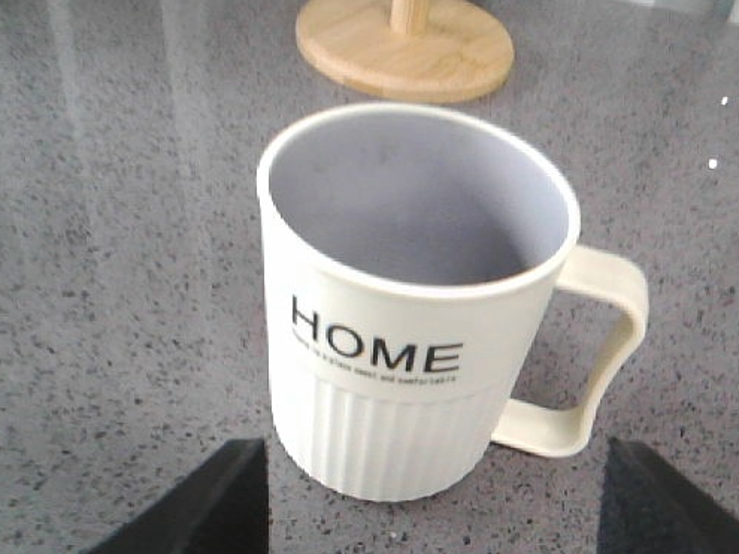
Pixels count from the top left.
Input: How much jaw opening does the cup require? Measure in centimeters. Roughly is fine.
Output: 10
